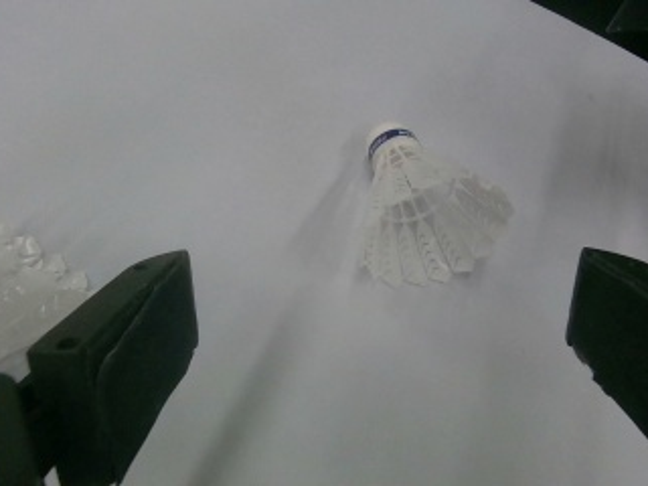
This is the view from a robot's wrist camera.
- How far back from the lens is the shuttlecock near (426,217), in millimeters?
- Its depth is about 214 millimeters.
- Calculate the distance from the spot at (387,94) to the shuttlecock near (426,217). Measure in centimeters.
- It comes to 8.8 centimeters.
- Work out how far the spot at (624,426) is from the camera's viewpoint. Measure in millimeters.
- That's 184 millimeters.
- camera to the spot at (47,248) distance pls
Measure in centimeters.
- Around 17.6 centimeters.
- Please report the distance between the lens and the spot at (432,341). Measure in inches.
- It's roughly 7.4 inches from the lens.
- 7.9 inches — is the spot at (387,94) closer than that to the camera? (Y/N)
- N
